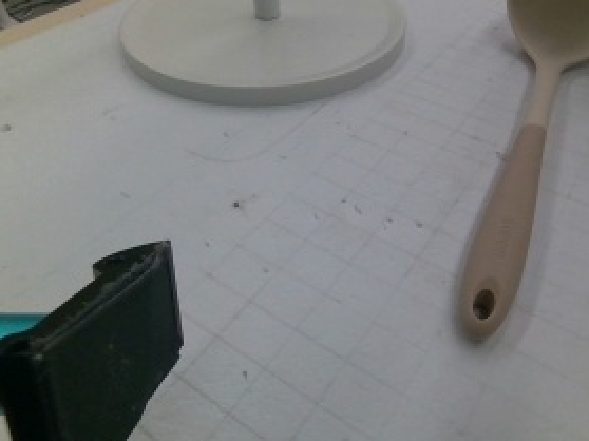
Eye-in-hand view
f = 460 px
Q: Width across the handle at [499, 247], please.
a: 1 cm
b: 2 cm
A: b: 2 cm
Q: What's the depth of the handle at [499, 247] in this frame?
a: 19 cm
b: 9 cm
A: a: 19 cm
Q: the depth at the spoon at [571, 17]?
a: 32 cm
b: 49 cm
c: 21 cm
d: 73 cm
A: a: 32 cm
